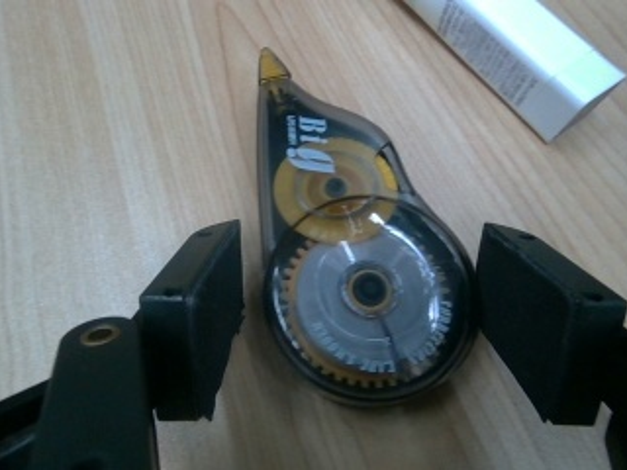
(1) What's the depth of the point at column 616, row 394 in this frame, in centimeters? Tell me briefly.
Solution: Around 6.4 cm.
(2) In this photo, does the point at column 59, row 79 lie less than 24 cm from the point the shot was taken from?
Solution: Yes
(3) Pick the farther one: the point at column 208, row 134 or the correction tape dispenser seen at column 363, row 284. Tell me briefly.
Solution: The point at column 208, row 134 sits farther back.
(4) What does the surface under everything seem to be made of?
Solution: It seems to be made of light-coloured wood or a wood-look laminate.
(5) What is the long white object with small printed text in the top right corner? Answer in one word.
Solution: Box
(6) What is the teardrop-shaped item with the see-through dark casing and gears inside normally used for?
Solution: It is normally used to cover up writing mistakes with a strip of correction tape.
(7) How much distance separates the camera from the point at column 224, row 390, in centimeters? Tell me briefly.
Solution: It's roughly 9.9 cm from the lens.
